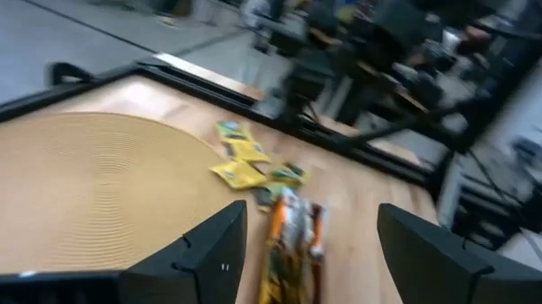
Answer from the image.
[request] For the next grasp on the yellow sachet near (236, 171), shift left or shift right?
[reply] Left.
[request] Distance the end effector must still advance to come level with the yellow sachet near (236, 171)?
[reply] About 354 millimeters.
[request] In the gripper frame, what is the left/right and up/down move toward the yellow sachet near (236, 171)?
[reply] Left 100 millimeters; down 122 millimeters.
